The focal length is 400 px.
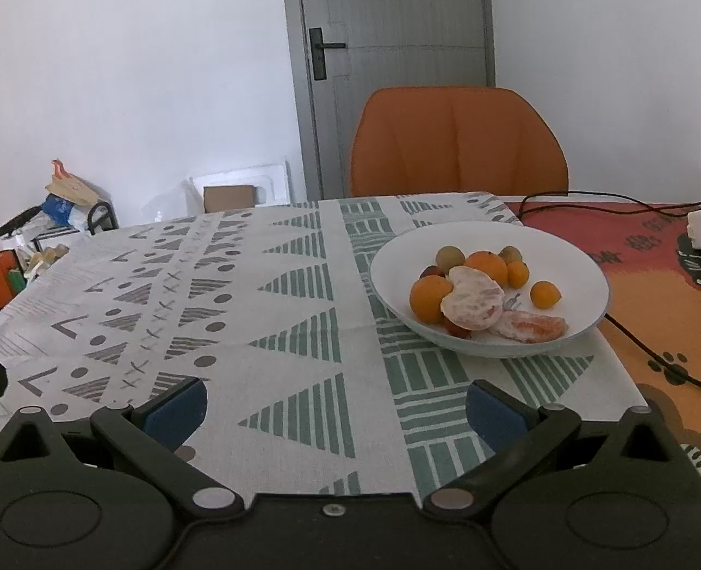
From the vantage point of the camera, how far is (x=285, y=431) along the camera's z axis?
9.59 inches

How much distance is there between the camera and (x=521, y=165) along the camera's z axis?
801 mm

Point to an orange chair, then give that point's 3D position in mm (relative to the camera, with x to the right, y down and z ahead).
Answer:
[457,143], at (237, -309, 833)

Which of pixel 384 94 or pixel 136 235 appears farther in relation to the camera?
pixel 384 94

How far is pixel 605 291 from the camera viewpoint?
0.281 meters

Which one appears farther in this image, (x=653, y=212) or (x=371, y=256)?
(x=653, y=212)

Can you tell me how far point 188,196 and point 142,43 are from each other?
78.1 cm

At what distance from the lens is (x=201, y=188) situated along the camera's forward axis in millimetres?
1770

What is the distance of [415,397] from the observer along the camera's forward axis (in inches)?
10.31

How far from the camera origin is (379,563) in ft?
0.143

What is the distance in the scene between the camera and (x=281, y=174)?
175.7 cm

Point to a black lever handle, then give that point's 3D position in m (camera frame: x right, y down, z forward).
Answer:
(325,47), at (-0.098, -1.006, 1.503)

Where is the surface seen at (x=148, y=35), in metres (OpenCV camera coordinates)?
(-0.905, -1.134, 1.413)

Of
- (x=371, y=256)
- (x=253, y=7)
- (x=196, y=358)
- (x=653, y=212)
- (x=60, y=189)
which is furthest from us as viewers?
(x=60, y=189)

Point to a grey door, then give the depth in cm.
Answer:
[394,49], 152.0 cm

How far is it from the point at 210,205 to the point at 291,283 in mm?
1543

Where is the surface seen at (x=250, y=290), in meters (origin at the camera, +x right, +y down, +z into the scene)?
(-0.099, 0.005, 0.397)

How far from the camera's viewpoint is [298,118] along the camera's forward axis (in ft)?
5.411

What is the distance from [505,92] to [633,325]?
2.279 feet

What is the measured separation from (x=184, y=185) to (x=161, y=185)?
0.198 meters
